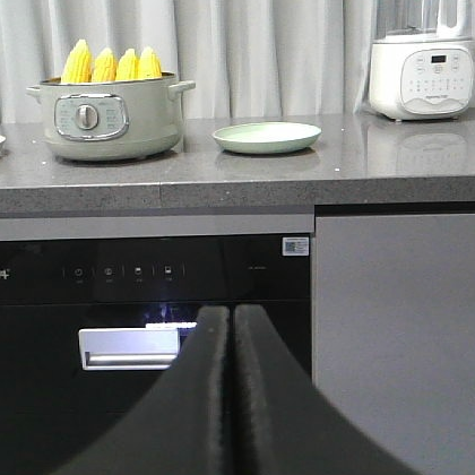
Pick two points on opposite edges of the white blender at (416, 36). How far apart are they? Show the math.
Actual size ~ 22.2 cm
Edge pixels: (374, 36), (472, 36)
Size in the image = 472 - 374 = 98 px
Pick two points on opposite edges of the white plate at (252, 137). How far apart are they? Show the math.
Actual size ~ 19.8 cm
Edge pixels: (214, 137), (317, 137)
Size in the image = 317 - 214 = 103 px
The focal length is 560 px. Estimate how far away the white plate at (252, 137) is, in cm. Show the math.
Depth = focal length * actual size / size in the image = 560 * 19.8 / 103 = 107.7 cm
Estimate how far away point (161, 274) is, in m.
0.88
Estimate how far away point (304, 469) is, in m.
0.06
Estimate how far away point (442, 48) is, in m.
1.15
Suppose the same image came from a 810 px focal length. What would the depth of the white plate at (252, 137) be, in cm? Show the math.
Depth = focal length * actual size / size in the image = 810 * 19.8 / 103 = 155.7 cm
